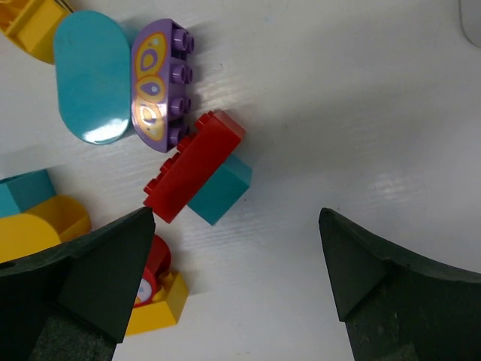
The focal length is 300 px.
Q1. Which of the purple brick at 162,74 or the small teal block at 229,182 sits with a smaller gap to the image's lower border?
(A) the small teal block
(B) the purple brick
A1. A

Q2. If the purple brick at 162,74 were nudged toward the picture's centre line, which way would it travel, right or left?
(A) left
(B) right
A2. B

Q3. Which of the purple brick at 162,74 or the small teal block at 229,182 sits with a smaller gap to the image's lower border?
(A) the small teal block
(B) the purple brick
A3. A

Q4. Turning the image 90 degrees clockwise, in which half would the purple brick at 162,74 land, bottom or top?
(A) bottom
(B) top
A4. B

